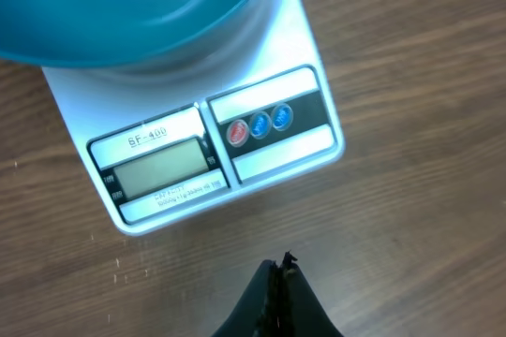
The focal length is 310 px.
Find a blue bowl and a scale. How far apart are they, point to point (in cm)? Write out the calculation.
Blue bowl: at (52, 33), depth: about 13.7 cm
Scale: at (203, 129), depth: about 18.1 cm
Difference across the image: about 7.0 cm
Depth difference = 18.1 - 13.7 = 4.4 cm
Straight-line distance = sqrt(difference across the image^2 + depth difference^2) = sqrt(7.0^2 + 4.4^2) = 8.3 cm
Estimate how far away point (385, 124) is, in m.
0.216
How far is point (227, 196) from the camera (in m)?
0.191
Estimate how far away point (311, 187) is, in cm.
21.3
